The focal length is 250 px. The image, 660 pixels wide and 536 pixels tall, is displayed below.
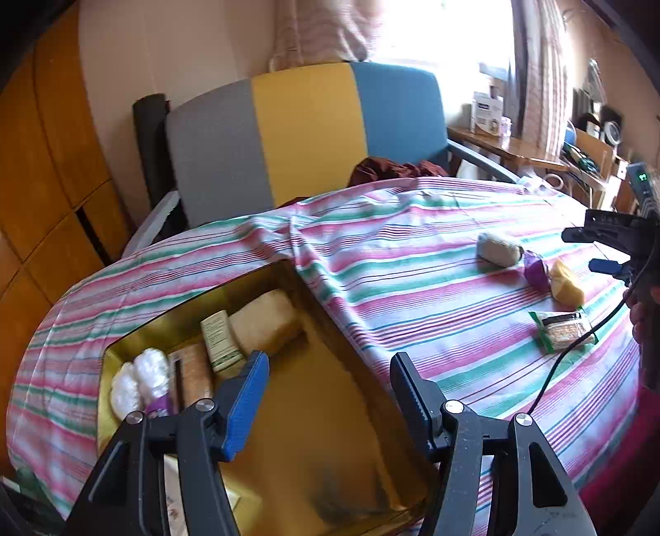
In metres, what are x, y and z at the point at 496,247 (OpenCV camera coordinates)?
(0.241, -0.059, 0.302)

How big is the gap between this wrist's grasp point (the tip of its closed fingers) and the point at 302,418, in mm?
116

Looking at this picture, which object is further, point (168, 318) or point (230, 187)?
point (230, 187)

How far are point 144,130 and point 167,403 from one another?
44.48 inches

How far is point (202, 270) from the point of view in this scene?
1.262 ft

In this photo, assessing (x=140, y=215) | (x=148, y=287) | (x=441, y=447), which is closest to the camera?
(x=441, y=447)

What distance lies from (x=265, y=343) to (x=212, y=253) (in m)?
0.260

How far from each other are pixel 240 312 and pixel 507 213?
0.535 meters

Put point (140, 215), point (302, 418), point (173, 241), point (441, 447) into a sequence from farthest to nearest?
point (140, 215)
point (173, 241)
point (302, 418)
point (441, 447)

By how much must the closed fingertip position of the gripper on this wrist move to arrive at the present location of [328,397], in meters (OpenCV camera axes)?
(0.000, 0.066, 0.090)

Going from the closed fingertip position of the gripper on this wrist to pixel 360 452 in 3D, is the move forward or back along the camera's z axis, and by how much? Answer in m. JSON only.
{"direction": "forward", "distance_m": 0.049}

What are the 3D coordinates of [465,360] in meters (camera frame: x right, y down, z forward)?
(0.139, 0.073, 0.223)

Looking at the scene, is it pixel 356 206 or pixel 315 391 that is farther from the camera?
pixel 356 206

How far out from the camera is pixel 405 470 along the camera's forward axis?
16.2cm

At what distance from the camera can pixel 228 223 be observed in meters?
0.462

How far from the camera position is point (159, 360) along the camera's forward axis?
0.233 m

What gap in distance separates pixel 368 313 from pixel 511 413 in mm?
191

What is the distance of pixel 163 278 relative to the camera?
389 millimetres

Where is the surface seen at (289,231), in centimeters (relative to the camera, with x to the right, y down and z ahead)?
(-6.2, -9.0, 39.3)

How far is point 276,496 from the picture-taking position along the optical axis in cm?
15.7

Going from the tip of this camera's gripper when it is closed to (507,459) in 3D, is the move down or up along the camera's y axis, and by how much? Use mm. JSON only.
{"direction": "down", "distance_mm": 18}

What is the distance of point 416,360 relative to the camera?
0.232 m

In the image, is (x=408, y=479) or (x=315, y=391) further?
(x=315, y=391)

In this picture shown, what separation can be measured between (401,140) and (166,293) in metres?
0.938

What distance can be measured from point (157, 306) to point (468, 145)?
137.8 centimetres

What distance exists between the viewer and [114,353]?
0.232m

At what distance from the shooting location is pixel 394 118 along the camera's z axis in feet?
2.593
